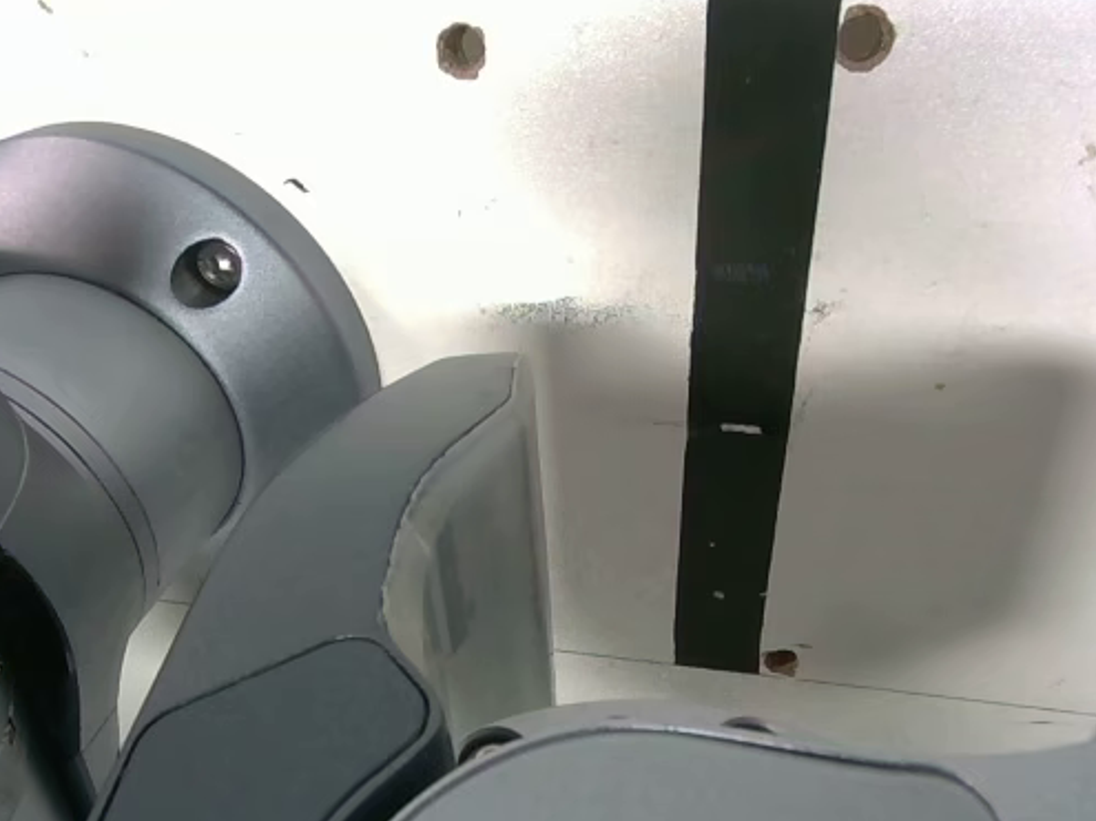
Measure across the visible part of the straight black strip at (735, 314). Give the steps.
Physical size ≈ 2.0 cm
Edge pixels: (693, 309), (803, 322)
Size in pixels = √((803 − 693)² + (322 − 309)²) = 111 px
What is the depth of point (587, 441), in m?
0.180
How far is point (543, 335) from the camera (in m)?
0.169
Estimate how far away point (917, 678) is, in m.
0.197
